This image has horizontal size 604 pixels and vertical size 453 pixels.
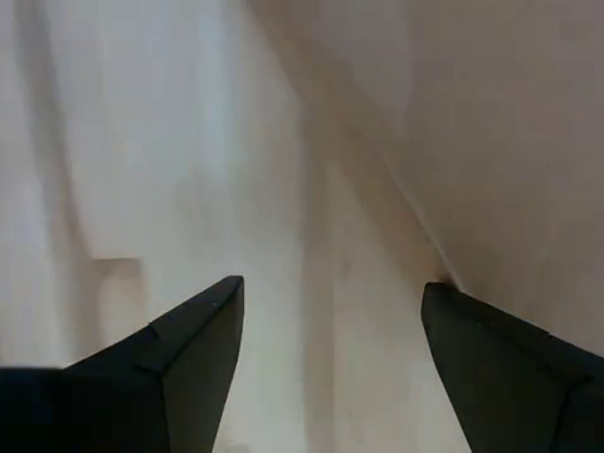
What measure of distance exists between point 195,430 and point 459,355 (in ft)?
0.182

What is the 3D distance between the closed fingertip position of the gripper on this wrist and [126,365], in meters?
0.060

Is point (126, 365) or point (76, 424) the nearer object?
point (76, 424)

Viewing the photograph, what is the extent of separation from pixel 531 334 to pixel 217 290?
66 millimetres

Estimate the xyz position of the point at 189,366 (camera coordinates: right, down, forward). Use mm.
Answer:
(-19, 23, 67)

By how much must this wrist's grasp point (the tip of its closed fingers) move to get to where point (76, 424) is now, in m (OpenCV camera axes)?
(-0.031, -0.001, -0.071)

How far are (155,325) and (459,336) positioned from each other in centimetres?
6.2

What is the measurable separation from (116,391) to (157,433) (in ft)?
0.048

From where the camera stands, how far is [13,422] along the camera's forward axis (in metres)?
0.035

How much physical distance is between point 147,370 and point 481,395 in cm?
6.2

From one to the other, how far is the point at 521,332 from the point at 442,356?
0.081 ft

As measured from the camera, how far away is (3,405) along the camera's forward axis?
3.5 centimetres

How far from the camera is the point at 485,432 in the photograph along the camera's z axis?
0.078 m

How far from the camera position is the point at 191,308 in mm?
84

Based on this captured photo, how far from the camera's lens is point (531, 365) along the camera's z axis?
2.55 inches

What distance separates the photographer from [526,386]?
0.066 metres

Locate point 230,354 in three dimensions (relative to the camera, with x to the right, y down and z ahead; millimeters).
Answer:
(-16, 29, 91)

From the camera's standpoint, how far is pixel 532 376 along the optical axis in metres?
0.064

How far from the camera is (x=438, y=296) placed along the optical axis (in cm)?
9.7

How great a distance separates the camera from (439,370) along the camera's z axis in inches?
3.79

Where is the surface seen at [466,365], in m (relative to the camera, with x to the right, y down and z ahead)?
(0.034, 0.029, 0.084)
